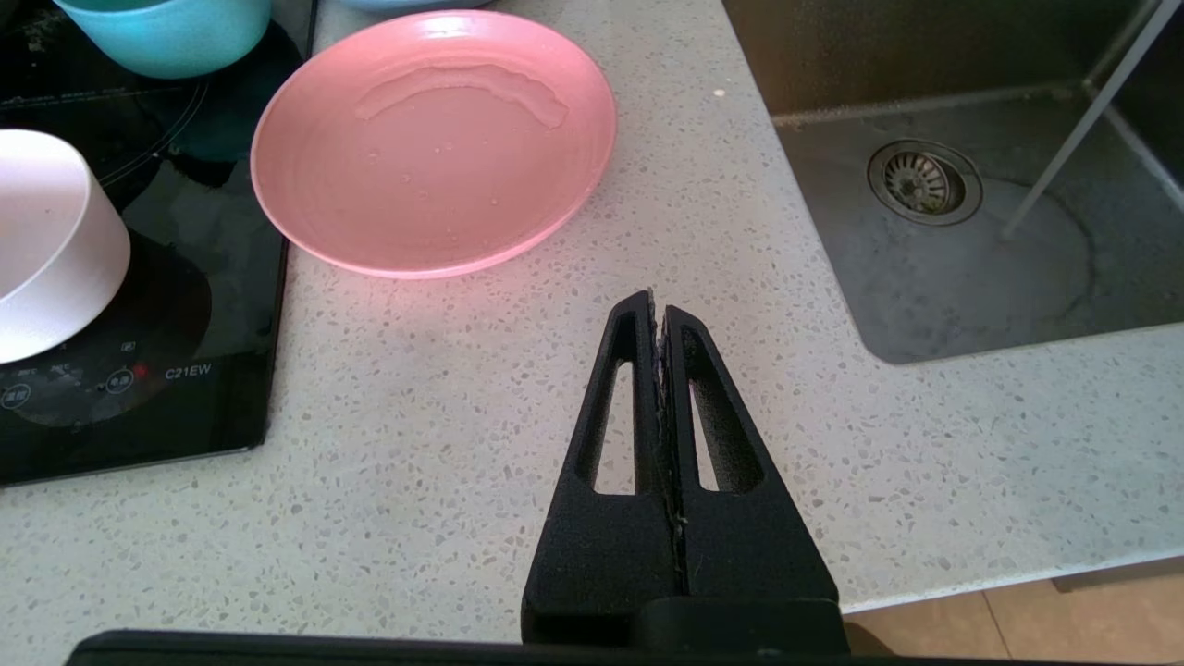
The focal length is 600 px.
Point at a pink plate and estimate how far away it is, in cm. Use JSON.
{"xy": [437, 130], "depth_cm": 37.1}
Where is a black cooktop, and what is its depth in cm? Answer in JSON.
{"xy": [145, 394], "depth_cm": 29.0}
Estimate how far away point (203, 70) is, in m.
0.400
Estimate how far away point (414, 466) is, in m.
0.272
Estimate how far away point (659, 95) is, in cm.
37.2
